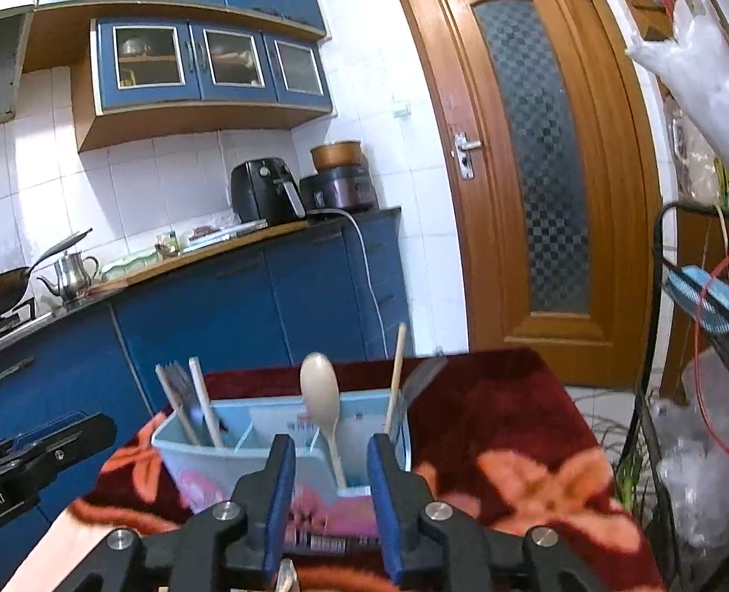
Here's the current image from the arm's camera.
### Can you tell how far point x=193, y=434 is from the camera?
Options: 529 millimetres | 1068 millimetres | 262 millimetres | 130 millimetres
262 millimetres

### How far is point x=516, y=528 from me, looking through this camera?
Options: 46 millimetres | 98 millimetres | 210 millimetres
210 millimetres

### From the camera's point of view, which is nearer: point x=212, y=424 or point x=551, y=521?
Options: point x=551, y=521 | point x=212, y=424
point x=551, y=521

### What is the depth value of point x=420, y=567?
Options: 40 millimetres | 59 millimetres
59 millimetres

